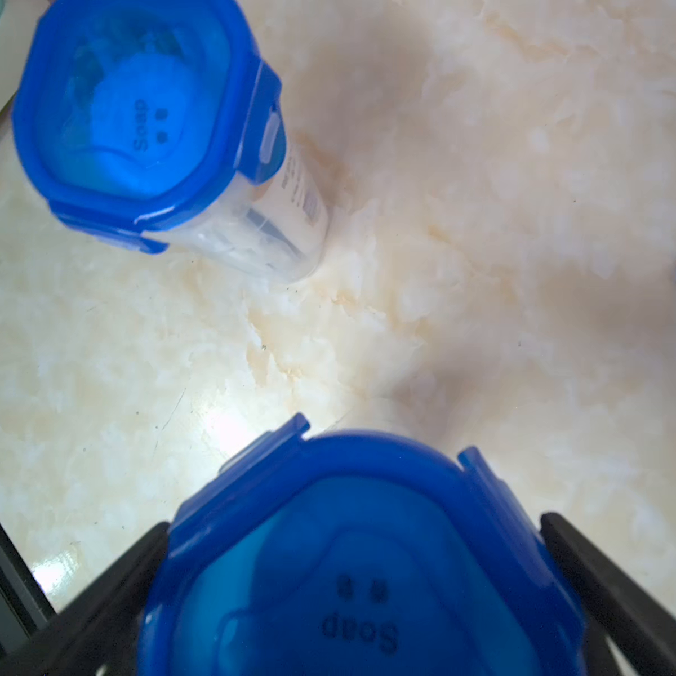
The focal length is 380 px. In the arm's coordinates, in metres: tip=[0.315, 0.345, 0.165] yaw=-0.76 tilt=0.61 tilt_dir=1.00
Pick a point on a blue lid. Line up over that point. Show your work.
Blue lid: pixel (296, 595)
Going straight down, the gripper lands at: (362, 541)
Gap right in the picture ≈ -0.008 m
Gap up in the picture ≈ 0.000 m
Picture right, in the arm's axes = (cos(yaw), sin(yaw)) = (cos(-0.76), sin(-0.76)) = (0.725, -0.689)
Picture up, in the arm's axes = (-sin(yaw), cos(yaw)) = (0.689, 0.725)
Move = gap right × picture right + gap up × picture up = -0.008 × (0.725, -0.689) + 0.000 × (0.689, 0.725) = (-0.006, 0.006) m
New position = tip + move = (0.315, 0.345) + (-0.006, 0.006) = (0.309, 0.351) m
Length of the move = √((-0.006)² + 0.006²) = 0.008 m
Lined up already (within 0.02 m)? 0.008 < 0.02, so yes
